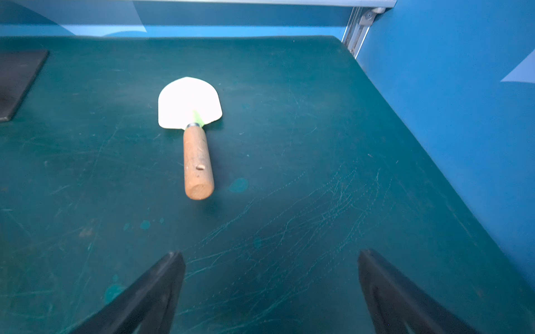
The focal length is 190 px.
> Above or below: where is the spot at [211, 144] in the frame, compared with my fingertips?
above
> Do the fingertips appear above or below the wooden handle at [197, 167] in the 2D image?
below
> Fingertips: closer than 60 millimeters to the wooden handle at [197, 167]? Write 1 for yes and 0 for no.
0
